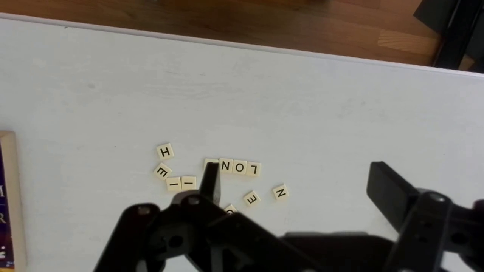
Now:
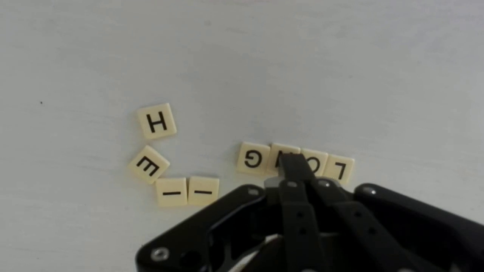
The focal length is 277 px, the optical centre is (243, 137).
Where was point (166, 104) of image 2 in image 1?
[168, 143]
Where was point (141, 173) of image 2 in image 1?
[159, 175]
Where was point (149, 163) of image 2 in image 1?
[162, 170]
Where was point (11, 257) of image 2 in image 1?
[100, 219]
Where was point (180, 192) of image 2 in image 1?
[178, 184]
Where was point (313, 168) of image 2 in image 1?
[240, 169]
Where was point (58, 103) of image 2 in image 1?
[122, 146]
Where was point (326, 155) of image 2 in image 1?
[246, 162]
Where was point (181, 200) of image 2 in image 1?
[178, 187]
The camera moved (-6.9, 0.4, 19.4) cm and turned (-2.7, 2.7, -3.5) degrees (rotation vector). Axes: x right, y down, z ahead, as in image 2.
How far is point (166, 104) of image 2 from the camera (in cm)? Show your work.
Same point in image 1: (168, 143)
Lens distortion: small
With the camera's turn undone = (168, 143) rotated by (2.7, -2.7, 3.5) degrees = (154, 125)
Parallax in y = 125 - 104 = 21 px
Pixels from centre = 125 - 137 = -12 px
Depth = (focal length * move down - pixels from centre * move ahead) / parallax = (277 * 0.4 - (-12) * 19.4) / 21 = (110.8 - (-232.8)) / 21 = 343.6 / 21 = 16.4 cm
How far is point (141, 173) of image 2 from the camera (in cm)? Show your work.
Same point in image 1: (159, 175)
Lens distortion: small
With the camera's turn undone = (159, 175) rotated by (2.7, -2.7, 3.5) degrees = (143, 157)
Parallax in y = 157 - 173 = -16 px
Pixels from centre = 157 - 137 = 20 px
Depth = (focal length * move down - pixels from centre * move ahead) / parallax = (277 * 0.4 - 20 * 19.4) / (-16) = (110.8 - 388) / (-16) = -277.2 / (-16) = 17.3 cm
